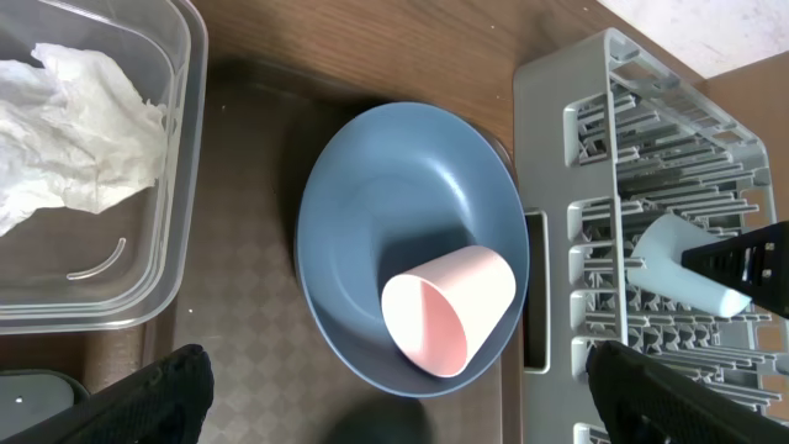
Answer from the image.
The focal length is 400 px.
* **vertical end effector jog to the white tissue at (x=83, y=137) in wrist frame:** up 3 cm
